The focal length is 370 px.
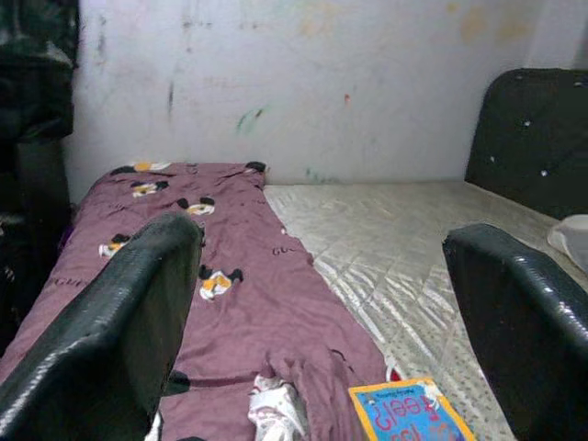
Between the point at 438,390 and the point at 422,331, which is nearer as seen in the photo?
the point at 438,390

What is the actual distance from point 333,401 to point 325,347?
0.116 metres

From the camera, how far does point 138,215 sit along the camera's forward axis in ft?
3.666

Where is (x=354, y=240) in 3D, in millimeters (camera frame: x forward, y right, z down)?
(1142, 186, 80)

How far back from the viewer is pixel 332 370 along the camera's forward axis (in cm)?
55.1

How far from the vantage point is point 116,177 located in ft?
4.419

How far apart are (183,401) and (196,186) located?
908 millimetres

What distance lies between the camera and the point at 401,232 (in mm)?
1227

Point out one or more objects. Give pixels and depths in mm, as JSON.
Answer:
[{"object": "colourful book", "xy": [409, 414], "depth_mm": 545}]

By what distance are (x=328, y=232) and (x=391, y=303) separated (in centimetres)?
38.8

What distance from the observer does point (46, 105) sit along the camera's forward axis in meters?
1.011

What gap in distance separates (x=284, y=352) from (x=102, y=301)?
1.764 ft

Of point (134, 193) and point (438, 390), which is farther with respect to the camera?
point (134, 193)

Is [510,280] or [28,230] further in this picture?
[28,230]

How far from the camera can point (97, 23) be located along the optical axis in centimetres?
126.0

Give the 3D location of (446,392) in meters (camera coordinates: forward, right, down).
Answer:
(0.609, 0.252, 0.293)

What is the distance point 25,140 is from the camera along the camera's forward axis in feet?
3.252

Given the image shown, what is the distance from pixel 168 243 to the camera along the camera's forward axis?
0.078m
